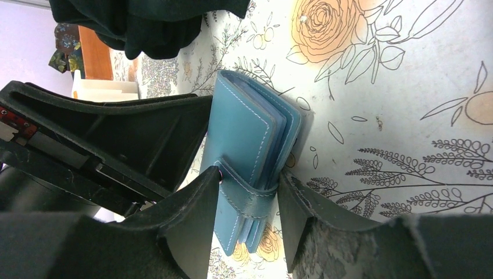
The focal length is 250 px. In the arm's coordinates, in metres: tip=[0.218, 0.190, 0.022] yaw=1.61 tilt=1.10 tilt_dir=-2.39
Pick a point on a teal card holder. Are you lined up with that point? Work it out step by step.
Teal card holder: pixel (250, 140)
Going straight down, the gripper lands at: (247, 173)
Offset right in the image ≈ 0.011 m
Offset up in the image ≈ 0.021 m
Image right, in the arm's axes = (cos(yaw), sin(yaw)) = (cos(1.61), sin(1.61)) = (-0.039, 0.999)
Image up, in the arm's axes = (-sin(yaw), cos(yaw)) = (-0.999, -0.039)
Move = offset right × image right + offset up × image up = 0.011 × (-0.039, 0.999) + 0.021 × (-0.999, -0.039) = (-0.021, 0.010) m
New position = tip + move = (0.218, 0.190) + (-0.021, 0.010) = (0.197, 0.200) m
Distance to move = √((-0.021)² + 0.010²) = 0.023 m
Lined up (within 0.02 m)? 0.023 ≥ 0.02, so no
